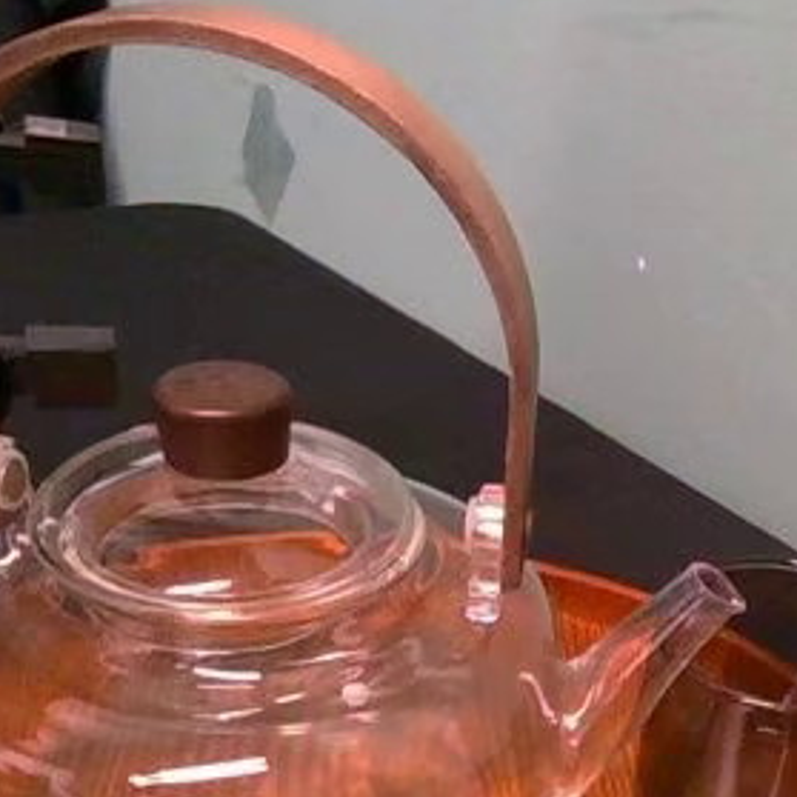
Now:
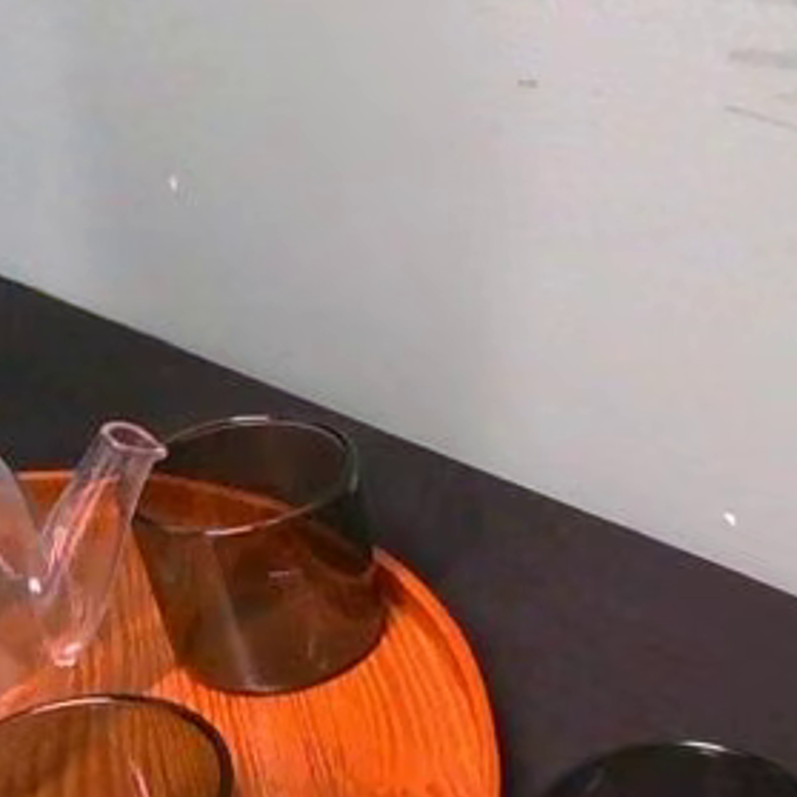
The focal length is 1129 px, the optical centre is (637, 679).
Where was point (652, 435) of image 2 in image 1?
out of view
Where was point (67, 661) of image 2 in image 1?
out of view
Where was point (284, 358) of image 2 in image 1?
[717, 469]
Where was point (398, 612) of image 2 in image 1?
out of view
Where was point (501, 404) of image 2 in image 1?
out of view
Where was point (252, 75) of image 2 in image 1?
[789, 185]
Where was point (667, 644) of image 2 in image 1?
out of view
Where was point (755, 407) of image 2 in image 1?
out of view
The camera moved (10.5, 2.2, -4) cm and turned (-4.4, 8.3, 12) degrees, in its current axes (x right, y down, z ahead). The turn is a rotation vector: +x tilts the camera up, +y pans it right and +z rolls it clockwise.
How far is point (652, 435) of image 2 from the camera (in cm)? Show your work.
In image 1: out of view, so can't triangulate
Depth ≈ 40.4 cm
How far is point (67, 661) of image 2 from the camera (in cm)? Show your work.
In image 1: out of view, so can't triangulate
Depth ≈ 30.9 cm
